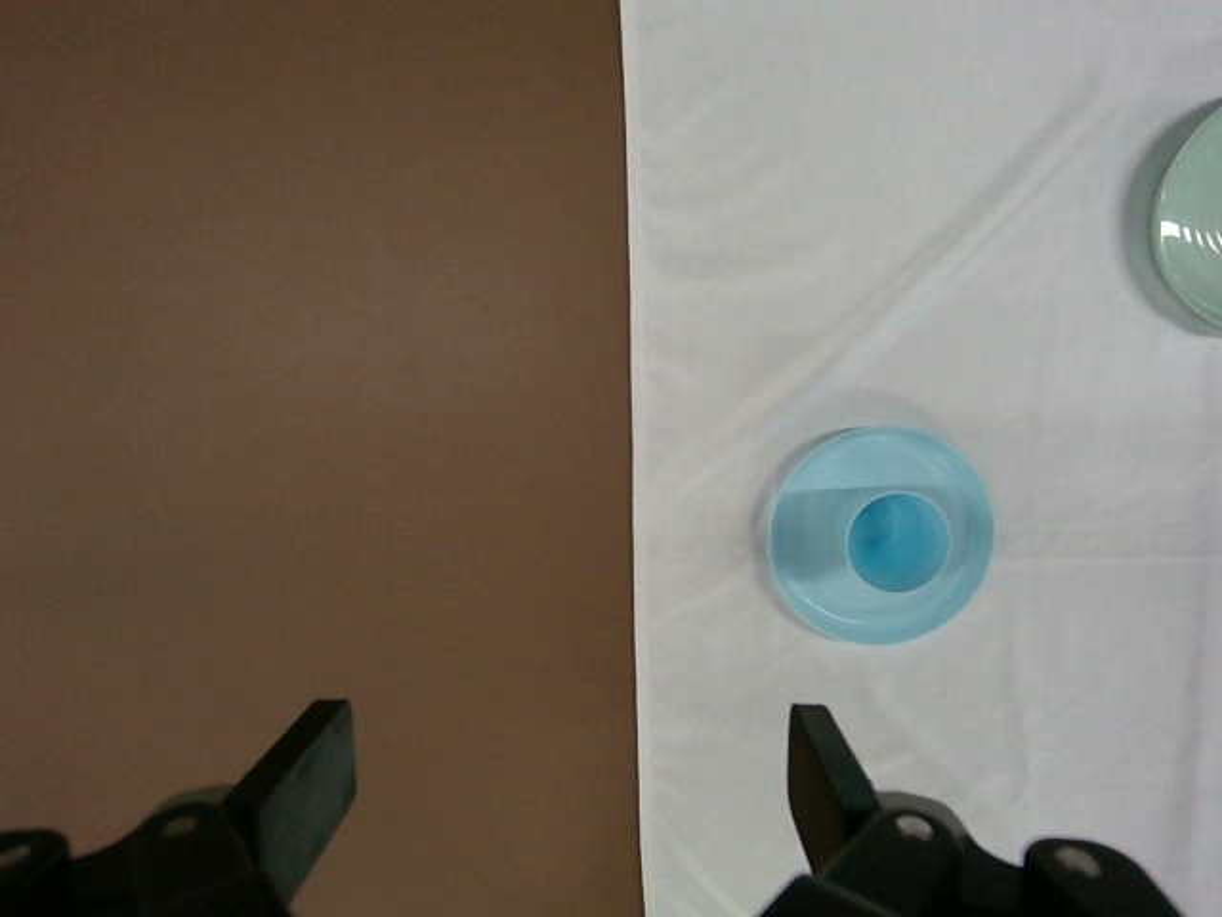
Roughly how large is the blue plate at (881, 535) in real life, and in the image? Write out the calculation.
True size ≈ 18.5 cm
Opposite edges: (770, 535), (991, 535)
Size in pixels = 991 - 770 = 221 px
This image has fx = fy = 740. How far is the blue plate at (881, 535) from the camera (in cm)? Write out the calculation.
Depth = focal length * true size / size in pixels = 740 * 18.5 / 221 = 61.9 cm
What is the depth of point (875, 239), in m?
0.59
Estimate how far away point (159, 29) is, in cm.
59.2
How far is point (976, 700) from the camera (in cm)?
64.3
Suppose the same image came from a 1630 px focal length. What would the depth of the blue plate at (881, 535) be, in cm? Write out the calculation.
Depth = focal length * true size / size in pixels = 1630 * 18.5 / 221 = 136.4 cm
